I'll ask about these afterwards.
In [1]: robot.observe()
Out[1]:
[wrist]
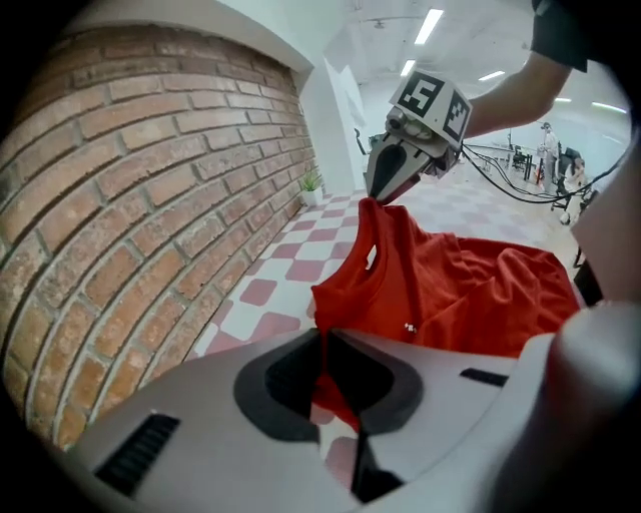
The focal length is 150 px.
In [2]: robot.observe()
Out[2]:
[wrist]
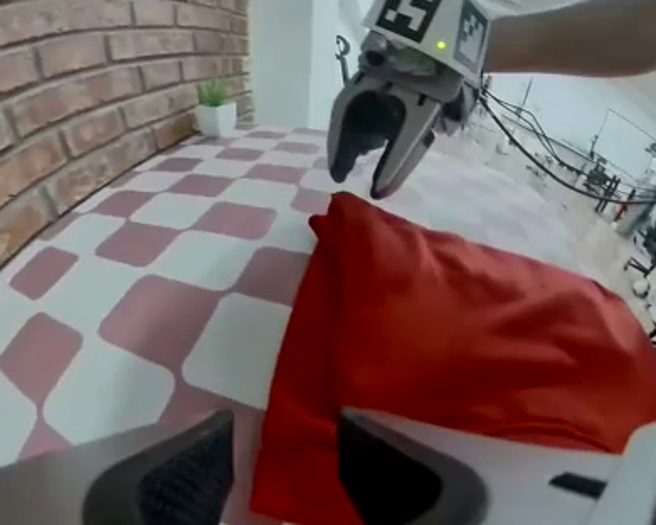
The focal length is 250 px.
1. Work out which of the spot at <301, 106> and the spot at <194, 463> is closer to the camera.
spot at <194, 463>
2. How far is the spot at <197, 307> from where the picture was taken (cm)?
17.7
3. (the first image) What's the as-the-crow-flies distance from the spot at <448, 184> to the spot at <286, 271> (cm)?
71.7
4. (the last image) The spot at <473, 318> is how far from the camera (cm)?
18.1
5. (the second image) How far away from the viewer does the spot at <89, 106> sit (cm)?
24.7
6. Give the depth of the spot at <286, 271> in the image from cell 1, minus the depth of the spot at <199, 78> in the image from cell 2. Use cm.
-13.5
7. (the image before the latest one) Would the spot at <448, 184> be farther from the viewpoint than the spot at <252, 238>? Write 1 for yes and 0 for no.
1
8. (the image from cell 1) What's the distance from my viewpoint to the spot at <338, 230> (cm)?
42.2
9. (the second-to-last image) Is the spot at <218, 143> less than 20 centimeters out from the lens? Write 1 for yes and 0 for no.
0
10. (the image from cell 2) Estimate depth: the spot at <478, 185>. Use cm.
46.4
